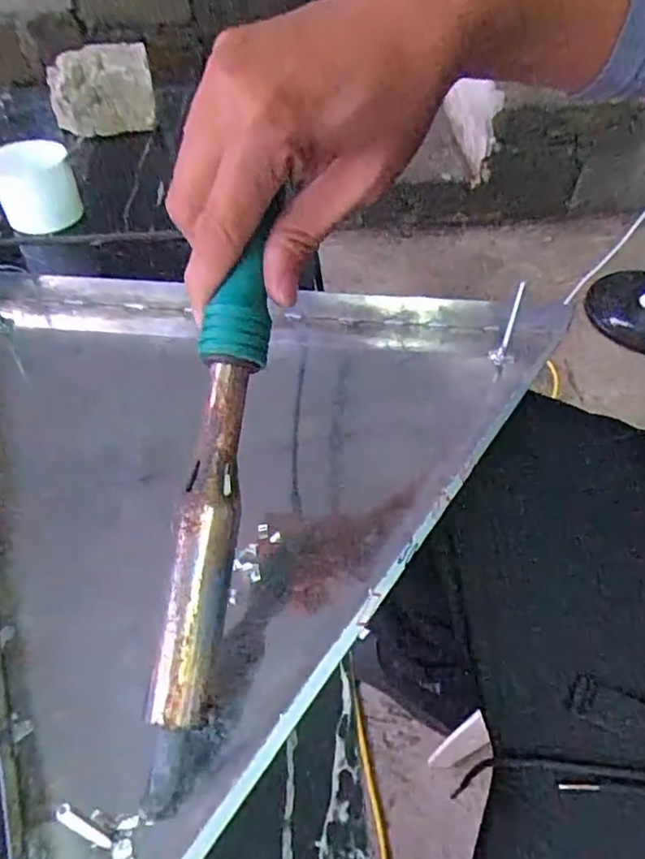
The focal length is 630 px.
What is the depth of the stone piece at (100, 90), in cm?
65.9
